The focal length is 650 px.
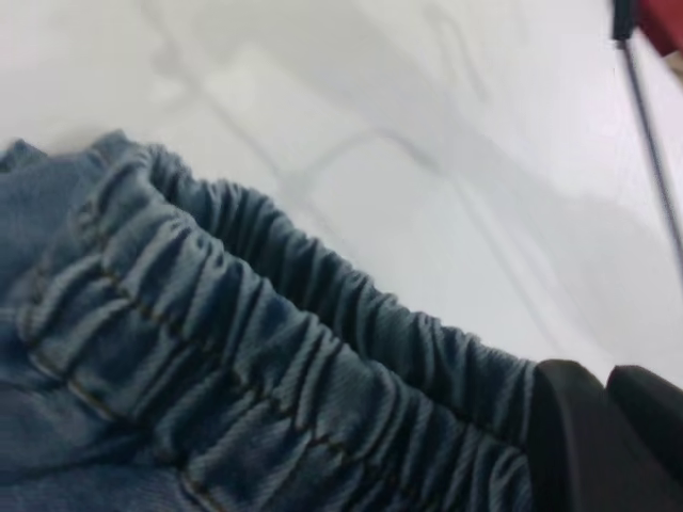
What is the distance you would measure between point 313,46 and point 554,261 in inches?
8.66

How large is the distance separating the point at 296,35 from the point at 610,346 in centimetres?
30.3

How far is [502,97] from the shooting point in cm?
47.2

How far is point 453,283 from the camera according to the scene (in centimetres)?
40.8

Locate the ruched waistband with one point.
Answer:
(245,352)

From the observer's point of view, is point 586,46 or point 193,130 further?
point 586,46

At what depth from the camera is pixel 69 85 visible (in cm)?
32.0

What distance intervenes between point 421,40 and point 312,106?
10.9cm

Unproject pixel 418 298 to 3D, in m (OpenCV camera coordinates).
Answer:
(0.042, 0.021, 0.391)

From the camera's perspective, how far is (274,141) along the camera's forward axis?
367mm

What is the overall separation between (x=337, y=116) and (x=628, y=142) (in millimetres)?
275

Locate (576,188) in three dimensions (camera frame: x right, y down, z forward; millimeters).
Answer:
(170, -57, 491)

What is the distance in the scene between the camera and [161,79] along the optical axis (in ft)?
1.128

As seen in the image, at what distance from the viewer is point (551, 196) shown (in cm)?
47.4

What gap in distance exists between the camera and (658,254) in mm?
524

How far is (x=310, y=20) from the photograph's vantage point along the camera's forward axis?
40.1 centimetres

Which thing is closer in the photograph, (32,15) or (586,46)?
(32,15)
